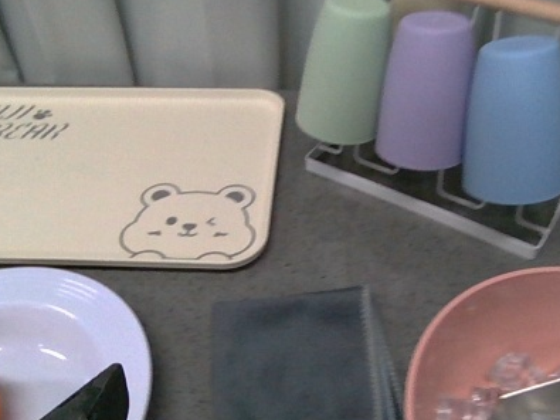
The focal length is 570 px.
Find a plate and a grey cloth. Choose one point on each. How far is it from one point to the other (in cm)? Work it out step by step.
Plate: pixel (41, 327), depth ≈ 41.3 cm
Grey cloth: pixel (306, 386), depth ≈ 37.5 cm
Gap across the image ≈ 19.7 cm
Depth gap = 41.3 − 37.5 = 3.8 cm
Distance = √(gap across the image² + depth gap²) = √(19.7² + 3.8²) = 20.1 cm
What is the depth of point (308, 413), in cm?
36.1
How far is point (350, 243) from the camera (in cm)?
48.2
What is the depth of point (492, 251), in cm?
47.0
